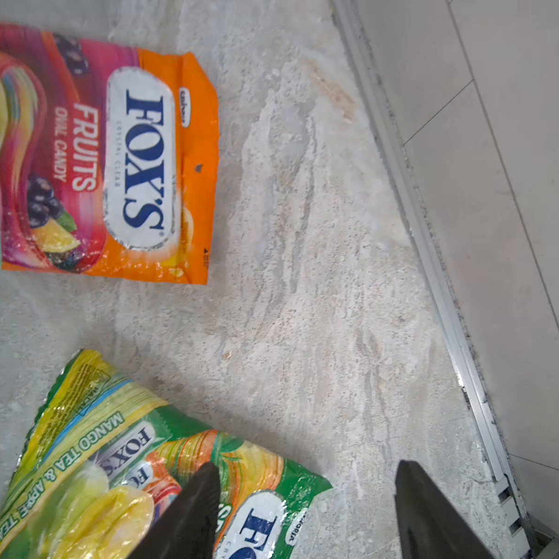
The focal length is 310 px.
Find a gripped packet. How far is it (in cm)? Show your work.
Location: (48, 138)
Endpoints: (40, 271), (49, 31)
Size in the image = sqrt((49 - 40)^2 + (271 - 31)^2) = 240 px
Physical size ≈ 11.6 cm
Depth = focal length * physical size / size in the image = 310 * 11.6 / 240 = 15.0 cm
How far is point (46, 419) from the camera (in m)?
0.153
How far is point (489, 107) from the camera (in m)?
0.250
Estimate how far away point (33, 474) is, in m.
0.147
